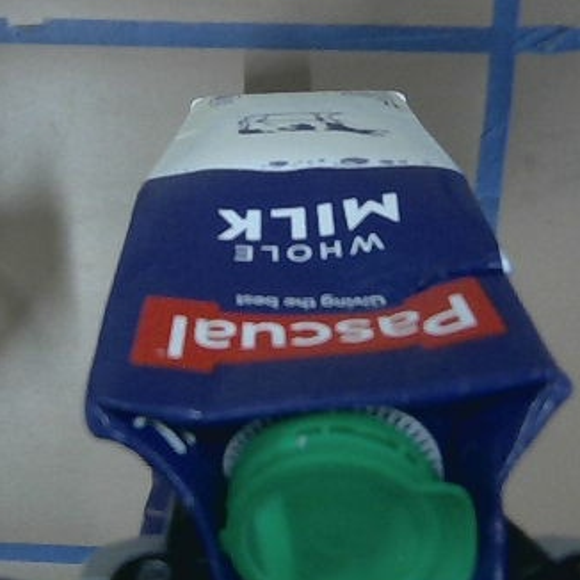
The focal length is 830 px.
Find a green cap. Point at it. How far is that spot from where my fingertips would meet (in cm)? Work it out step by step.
Where the fingertips would meet: pixel (317, 495), depth ≈ 16.0 cm
Green cap: pixel (346, 525), depth ≈ 11.4 cm
Forward = object depth - fingertip depth = 11.4 - 16.0 = -4.6 cm
Right of the fingertips ≈ 0.1 cm
Down from the fingertips ≈ -1.2 cm
Distance = sqrt(forward^2 + right^2 + down^2) = sqrt((-4.6)^2 + 0.1^2 + (-1.2)^2) = 4.8 cm
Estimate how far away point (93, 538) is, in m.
0.38
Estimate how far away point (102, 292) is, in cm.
34.6
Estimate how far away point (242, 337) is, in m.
0.13
